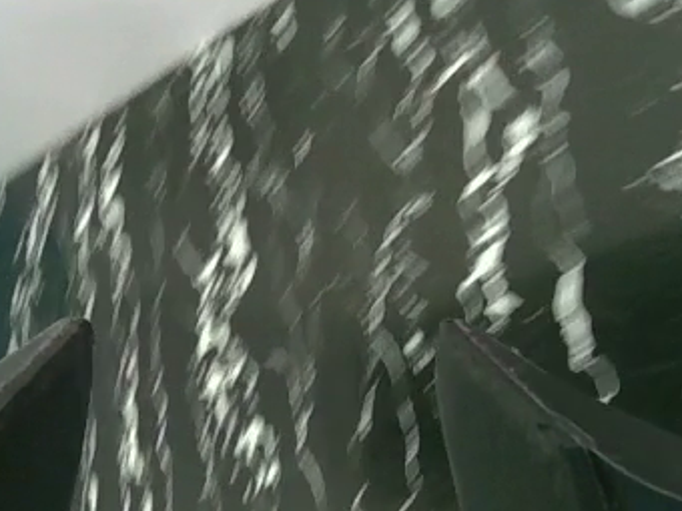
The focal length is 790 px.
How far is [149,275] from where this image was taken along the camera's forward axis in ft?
2.021

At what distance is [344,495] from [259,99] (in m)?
0.284

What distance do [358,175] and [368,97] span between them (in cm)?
5.2

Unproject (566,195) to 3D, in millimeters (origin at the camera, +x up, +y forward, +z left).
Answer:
(31, 412, -114)

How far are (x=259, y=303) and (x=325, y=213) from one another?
0.257 ft

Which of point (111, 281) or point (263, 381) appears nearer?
point (263, 381)

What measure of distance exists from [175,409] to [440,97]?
29.0cm

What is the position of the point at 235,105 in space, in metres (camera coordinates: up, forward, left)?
(0.114, 0.588, 0.080)

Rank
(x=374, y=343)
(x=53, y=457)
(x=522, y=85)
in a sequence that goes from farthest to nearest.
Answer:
(x=374, y=343)
(x=522, y=85)
(x=53, y=457)

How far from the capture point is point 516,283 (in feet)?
1.379

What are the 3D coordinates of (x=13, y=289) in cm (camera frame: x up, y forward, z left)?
(-3.4, 75.1, 32.4)

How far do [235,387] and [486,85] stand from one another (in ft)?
0.836

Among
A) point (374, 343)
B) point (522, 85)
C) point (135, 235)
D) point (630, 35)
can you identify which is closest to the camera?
point (630, 35)

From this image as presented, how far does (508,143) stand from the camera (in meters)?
0.438

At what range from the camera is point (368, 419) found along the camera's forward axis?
46.2cm

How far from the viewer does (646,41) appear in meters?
0.400

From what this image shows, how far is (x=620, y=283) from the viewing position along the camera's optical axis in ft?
1.270

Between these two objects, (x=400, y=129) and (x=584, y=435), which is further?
(x=400, y=129)

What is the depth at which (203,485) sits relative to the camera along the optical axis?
21.06 inches

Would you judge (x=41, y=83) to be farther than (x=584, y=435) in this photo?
Yes

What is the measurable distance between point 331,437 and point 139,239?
10.07 inches

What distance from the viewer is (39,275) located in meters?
0.722

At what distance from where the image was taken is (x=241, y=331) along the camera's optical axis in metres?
0.540
